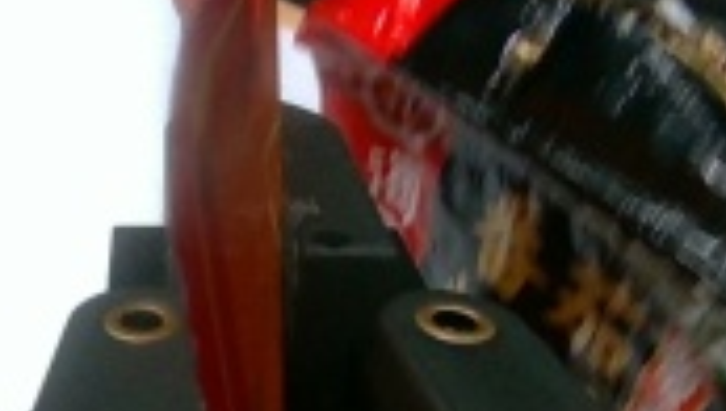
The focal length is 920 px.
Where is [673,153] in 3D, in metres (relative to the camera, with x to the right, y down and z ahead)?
(0.053, -0.010, 0.177)

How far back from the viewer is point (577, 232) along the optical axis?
0.200 m

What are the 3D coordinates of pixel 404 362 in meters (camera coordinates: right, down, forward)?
(0.003, 0.012, 0.072)

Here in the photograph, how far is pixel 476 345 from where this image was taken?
2.91 inches

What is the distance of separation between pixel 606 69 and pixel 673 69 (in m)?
0.012

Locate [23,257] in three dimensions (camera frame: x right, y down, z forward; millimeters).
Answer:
(-161, 26, 417)

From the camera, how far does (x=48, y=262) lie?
41.5 centimetres

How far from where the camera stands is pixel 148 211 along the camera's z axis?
1.471 feet

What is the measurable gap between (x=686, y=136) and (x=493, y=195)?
0.054m

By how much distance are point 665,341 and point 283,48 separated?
0.414 metres

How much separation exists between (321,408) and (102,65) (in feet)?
1.631

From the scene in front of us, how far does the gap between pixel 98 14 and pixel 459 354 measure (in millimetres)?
565

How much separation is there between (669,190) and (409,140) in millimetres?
81

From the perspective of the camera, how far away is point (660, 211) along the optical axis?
6.85 inches

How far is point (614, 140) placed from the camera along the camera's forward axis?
0.184m

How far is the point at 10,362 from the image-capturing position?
14.60 inches

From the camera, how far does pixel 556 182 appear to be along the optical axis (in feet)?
0.629

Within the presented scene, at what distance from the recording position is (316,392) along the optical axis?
82 mm
